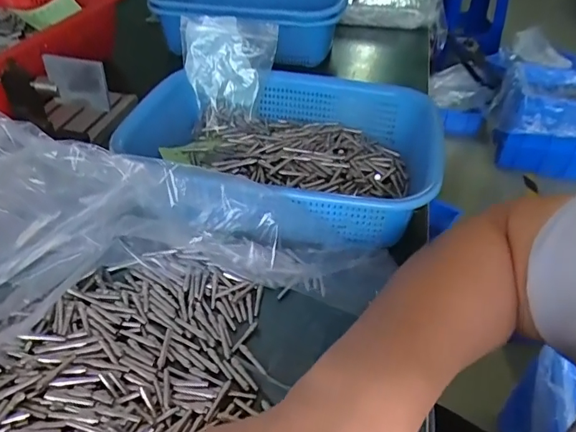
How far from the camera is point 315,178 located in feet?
1.530

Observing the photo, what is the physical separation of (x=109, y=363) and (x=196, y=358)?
0.189 ft

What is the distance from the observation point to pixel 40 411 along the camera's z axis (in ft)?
0.952

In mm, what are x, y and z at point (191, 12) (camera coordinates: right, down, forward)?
(-146, -305, 722)

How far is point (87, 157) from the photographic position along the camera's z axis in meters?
0.291

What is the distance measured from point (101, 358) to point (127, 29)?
1.939ft

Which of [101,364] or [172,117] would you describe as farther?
[172,117]

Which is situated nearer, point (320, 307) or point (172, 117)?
point (320, 307)

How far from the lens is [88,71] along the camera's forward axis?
471mm

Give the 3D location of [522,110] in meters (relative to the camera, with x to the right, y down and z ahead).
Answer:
(0.853, -0.382, 1.745)

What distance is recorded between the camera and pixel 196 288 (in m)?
0.380

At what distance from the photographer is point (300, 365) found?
0.331 m

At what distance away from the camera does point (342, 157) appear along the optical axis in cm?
49.3

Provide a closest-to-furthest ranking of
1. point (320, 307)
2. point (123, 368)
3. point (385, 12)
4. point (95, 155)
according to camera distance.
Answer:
point (95, 155)
point (123, 368)
point (320, 307)
point (385, 12)

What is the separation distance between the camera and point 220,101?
0.544 m

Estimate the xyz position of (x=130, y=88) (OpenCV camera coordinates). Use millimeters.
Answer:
(-249, -201, 758)

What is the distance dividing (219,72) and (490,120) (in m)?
1.785

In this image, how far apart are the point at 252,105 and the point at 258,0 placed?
568 millimetres

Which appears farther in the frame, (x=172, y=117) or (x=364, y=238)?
(x=172, y=117)

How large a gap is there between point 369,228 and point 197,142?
0.246m

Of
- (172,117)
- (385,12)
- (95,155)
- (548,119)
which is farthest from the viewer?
(548,119)

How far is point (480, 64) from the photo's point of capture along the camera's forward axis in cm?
248.4

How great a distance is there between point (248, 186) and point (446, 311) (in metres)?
0.168
